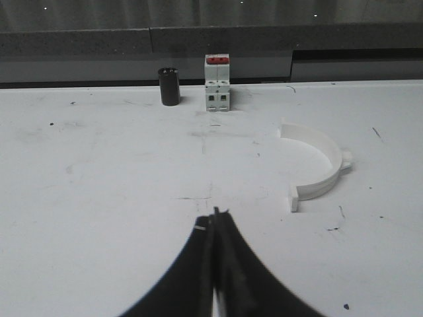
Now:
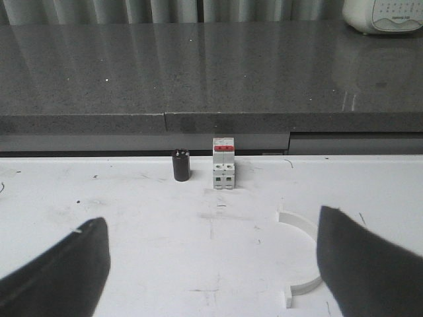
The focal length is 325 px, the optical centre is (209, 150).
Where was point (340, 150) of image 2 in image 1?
[348, 76]
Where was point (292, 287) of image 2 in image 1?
[298, 188]
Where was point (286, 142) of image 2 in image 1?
[288, 67]
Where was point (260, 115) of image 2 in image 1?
[258, 29]
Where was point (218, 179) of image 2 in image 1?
[211, 98]
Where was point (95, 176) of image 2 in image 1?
[72, 103]
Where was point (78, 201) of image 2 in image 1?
[51, 124]
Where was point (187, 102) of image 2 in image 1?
[176, 20]
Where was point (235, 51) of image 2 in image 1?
out of view
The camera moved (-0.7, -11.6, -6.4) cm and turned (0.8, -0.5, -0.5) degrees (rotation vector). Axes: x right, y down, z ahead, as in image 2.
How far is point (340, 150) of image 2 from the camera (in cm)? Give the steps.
In image 1: (348, 76)
Lens distortion: small
Without the rotation = (348, 76) rotated by (-0.8, 0.5, 0.5) degrees = (352, 82)
Parallax in y = 82 − 150 = -68 px
Pixels from centre = 82 − 150 = -68 px
Depth = (focal length × move down − pixels from centre × move ahead) / parallax = (325 × (-11.6) − (-68) × (-6.4)) / (-68) = (-3770 − 435.2) / (-68) = -4205.2 / (-68) = 61.8 cm
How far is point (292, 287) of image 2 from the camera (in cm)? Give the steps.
In image 1: (298, 188)
Lens distortion: small
Without the rotation = (298, 188) rotated by (-0.8, 0.5, 0.5) degrees = (301, 193)
Parallax in y = 193 − 287 = -94 px
Pixels from centre = 193 − 150 = 43 px
Depth = (focal length × move down − pixels from centre × move ahead) / parallax = (325 × (-11.6) − 43 × (-6.4)) / (-94) = (-3770 − (-275.2)) / (-94) = -3494.8 / (-94) = 37.2 cm
